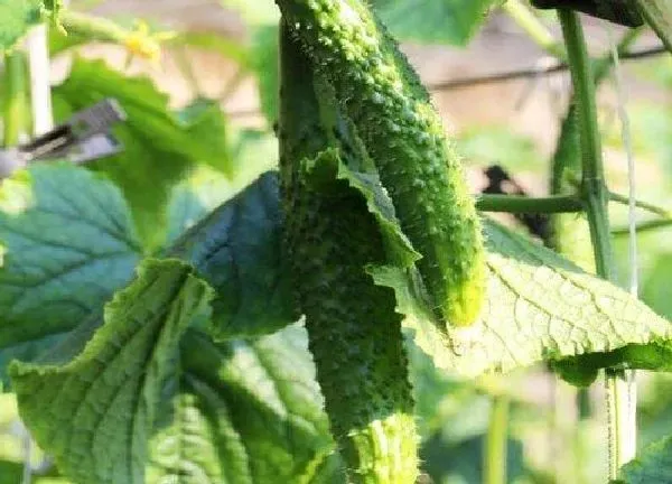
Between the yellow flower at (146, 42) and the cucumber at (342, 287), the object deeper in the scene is the yellow flower.
